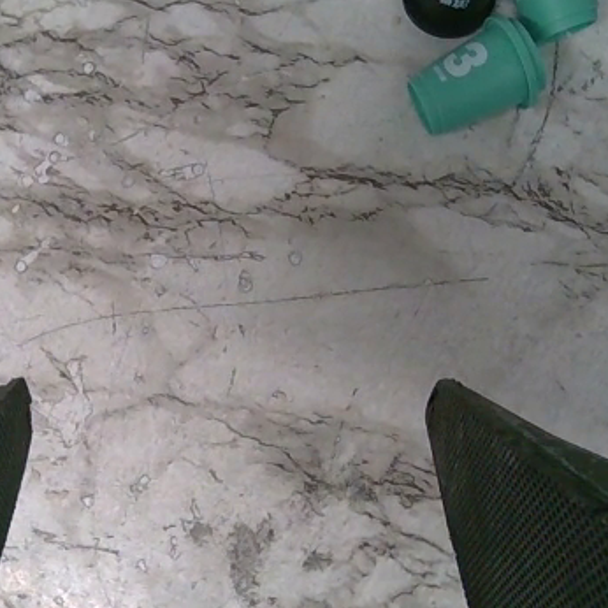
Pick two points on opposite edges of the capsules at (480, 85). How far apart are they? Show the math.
Actual size ≈ 2.8 cm
Edge pixels: (453, 50), (501, 111)
Size in pixels = sqrt((501 - 453)^2 + (111 - 50)^2) = 78 px
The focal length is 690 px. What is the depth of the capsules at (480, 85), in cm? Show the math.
Distance = focal length * actual size / size in pixels = 690 * 2.8 / 78 = 24.8 cm
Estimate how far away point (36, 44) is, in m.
0.290
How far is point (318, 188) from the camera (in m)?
0.277
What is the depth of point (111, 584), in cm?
27.1
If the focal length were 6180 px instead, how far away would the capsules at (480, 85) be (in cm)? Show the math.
Distance = focal length * actual size / size in pixels = 6180 * 2.8 / 78 = 221.8 cm
